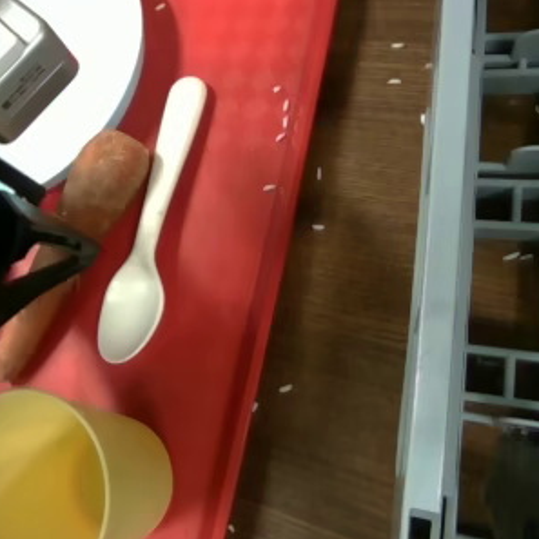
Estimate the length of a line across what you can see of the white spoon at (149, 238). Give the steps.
Physical size: about 15.6 cm
Endpoints: (119, 362), (190, 79)
Size in pixels = sqrt((190 - 119)^2 + (362 - 79)^2) = 292 px
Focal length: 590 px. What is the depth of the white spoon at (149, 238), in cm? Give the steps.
Distance from the camera = focal length * physical size / size in pixels = 590 * 15.6 / 292 = 31.5 cm
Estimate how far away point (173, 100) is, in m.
0.32
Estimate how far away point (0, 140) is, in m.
0.22
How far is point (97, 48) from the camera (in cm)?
36.0
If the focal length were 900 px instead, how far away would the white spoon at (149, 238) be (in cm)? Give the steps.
Distance from the camera = focal length * physical size / size in pixels = 900 * 15.6 / 292 = 48.1 cm
